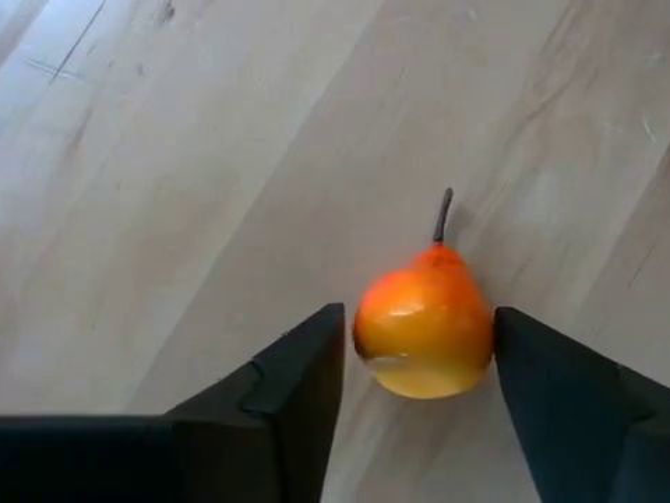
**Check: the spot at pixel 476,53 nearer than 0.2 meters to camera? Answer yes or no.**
Yes.

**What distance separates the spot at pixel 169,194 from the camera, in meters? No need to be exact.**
0.13

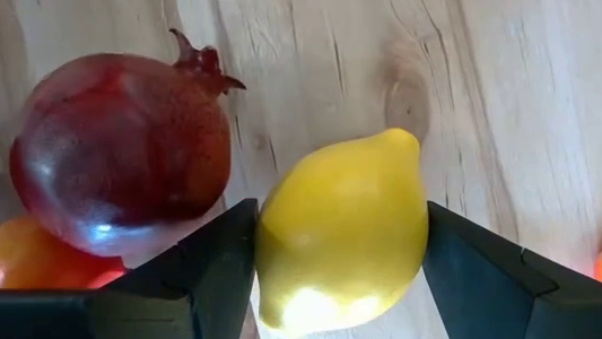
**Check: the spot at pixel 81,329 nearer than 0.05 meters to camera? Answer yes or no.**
Yes.

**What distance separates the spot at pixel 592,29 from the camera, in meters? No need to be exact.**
0.13

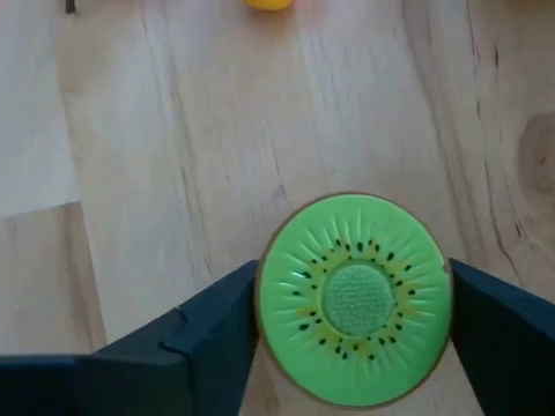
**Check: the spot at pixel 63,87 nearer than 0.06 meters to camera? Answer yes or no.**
No.

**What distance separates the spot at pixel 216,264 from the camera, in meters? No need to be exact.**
0.13

